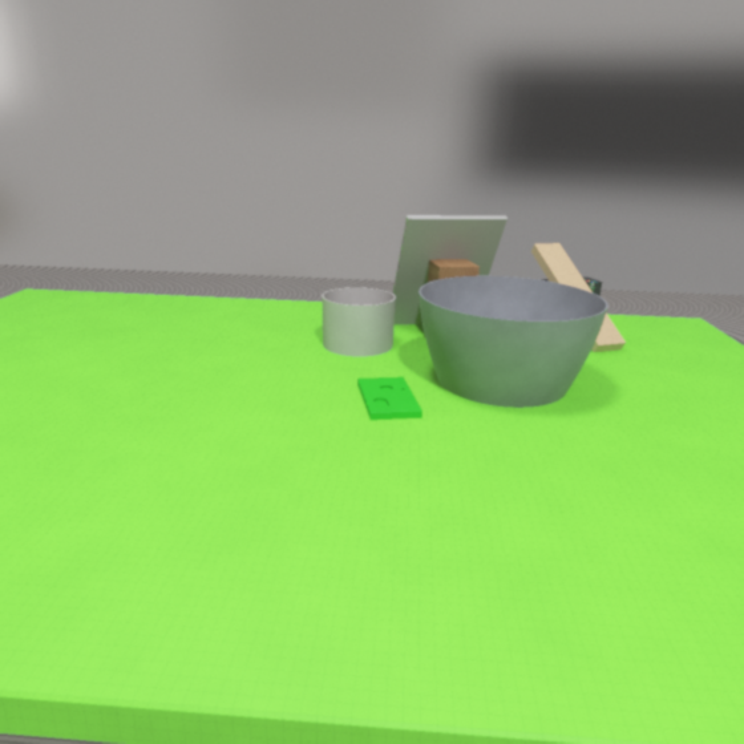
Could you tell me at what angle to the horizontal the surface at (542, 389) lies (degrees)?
70
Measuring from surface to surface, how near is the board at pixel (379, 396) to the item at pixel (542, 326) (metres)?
0.04
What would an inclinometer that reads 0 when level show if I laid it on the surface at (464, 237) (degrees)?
61
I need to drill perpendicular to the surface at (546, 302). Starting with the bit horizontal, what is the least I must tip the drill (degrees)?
11
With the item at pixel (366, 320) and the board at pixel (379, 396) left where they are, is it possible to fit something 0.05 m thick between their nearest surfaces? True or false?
True
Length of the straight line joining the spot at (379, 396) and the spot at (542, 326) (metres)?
0.18
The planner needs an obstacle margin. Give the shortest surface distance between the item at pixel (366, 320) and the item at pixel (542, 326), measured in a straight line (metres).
0.06
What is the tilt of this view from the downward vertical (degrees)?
69
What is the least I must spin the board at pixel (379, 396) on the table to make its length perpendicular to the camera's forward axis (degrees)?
81
